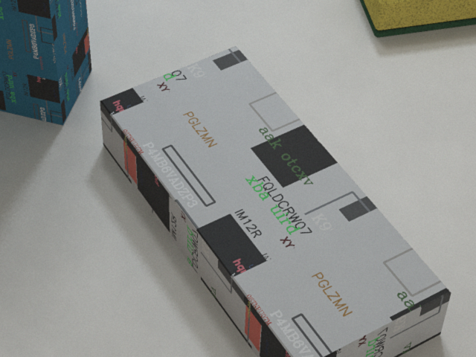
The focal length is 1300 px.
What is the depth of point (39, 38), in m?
0.795
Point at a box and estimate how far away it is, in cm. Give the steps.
Location: (270, 216)
Edge pixels: (200, 278), (335, 160)
Size in the image = √((335 − 200)² + (278 − 160)²) = 179 px
Actual size ≈ 10.8 cm
Depth = focal length × actual size ÷ size in the image = 1300 × 10.8 ÷ 179 = 78.4 cm
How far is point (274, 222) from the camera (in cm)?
74.8
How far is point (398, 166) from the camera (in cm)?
83.6
